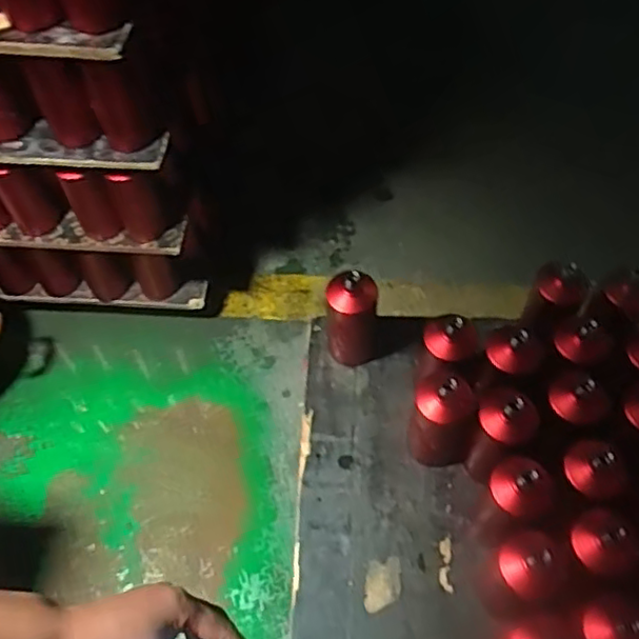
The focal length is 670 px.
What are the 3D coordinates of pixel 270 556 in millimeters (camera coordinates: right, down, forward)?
(-95, 468, 1323)

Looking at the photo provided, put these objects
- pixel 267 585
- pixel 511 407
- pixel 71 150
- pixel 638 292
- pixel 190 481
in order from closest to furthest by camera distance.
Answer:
pixel 511 407, pixel 638 292, pixel 71 150, pixel 267 585, pixel 190 481

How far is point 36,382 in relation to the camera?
1565 millimetres

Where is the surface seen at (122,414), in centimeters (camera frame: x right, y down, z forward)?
(-44.5, 21.6, 154.4)

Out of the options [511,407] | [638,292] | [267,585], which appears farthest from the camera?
[267,585]

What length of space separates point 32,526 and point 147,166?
0.760 metres

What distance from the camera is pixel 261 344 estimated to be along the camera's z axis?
62.10 inches

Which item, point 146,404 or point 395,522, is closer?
point 395,522

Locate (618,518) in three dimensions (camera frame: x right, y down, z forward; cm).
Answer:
(38.8, 25.8, 84.3)

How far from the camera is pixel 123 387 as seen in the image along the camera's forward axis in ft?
5.168

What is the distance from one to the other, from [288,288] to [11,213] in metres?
0.628

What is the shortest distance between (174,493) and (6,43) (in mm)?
889

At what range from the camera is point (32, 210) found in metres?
1.367

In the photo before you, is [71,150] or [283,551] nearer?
[71,150]

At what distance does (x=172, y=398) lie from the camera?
5.062 ft

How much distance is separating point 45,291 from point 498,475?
1115mm

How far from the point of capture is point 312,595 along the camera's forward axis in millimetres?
980

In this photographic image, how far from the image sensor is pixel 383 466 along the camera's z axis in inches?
42.49

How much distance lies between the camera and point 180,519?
1.378 meters

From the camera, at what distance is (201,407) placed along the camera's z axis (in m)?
1.526

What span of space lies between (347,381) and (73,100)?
0.656 m

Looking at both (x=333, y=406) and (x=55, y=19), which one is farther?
(x=333, y=406)

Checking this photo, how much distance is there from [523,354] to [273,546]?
2.154ft
